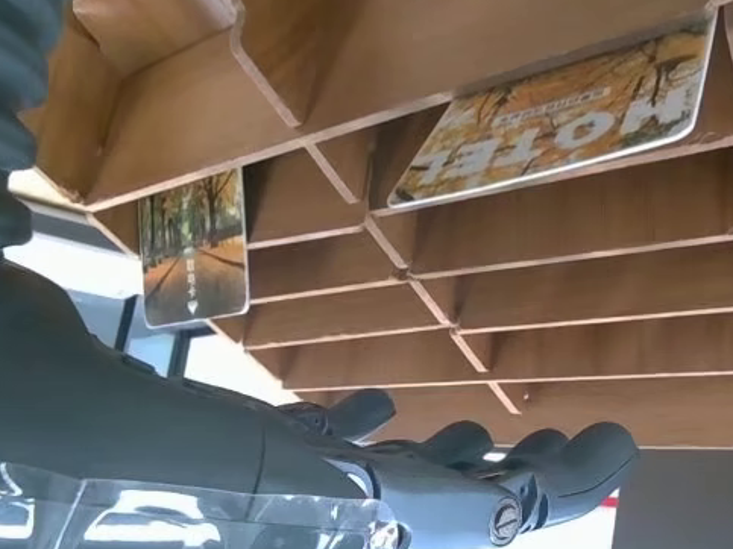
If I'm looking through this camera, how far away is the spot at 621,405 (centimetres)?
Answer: 21.2 cm
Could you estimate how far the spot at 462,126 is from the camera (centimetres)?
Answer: 12.7 cm
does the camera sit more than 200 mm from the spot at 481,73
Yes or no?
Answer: no
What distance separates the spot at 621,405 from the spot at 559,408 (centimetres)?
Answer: 2.3 cm
